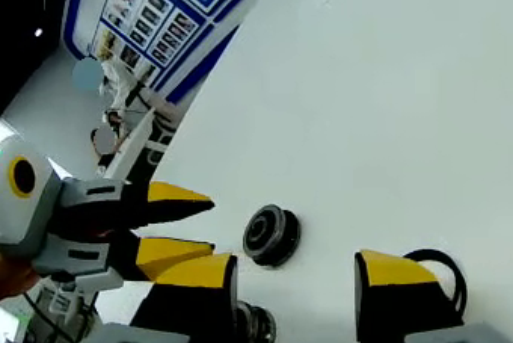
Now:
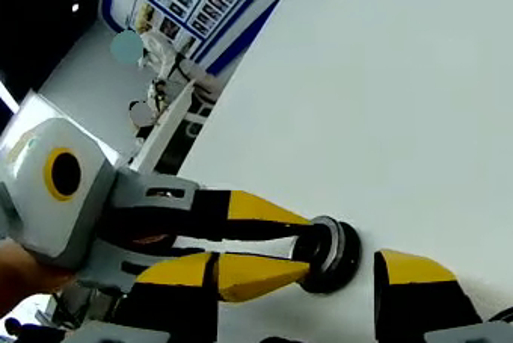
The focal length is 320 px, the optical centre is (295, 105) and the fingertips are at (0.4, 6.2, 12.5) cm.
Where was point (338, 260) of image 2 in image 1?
[279, 239]
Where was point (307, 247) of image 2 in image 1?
[255, 231]
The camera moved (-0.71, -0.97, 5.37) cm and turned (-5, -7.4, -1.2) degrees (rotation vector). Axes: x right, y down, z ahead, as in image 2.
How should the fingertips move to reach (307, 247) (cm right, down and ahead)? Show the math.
In image 1: (255, 231)
Lens distortion: small
Without the rotation = (255, 231) rotated by (5, 7.4, 1.2) degrees = (295, 198)
Shift in y = 198 - 247 = -49 px
Pixels from centre = 198 - 105 = 93 px
Depth = (focal length × move down - pixels from centre × move ahead) / shift = (320 × (-0.97) - 93 × 5.37) / (-49) = (-310.4 - 499.41) / (-49) = -809.81 / (-49) = 16.5 cm
Right of the camera ≈ 0.6 cm
Down from the camera ≈ 7.9 cm
From the fingertips = (right, down, depth) - fingertips = (0.6, 7.9, 16.5) - (0.4, 6.2, 12.5) = (0.2, 1.7, 4.0) cm
Would the fingertips close on that exact spot? no
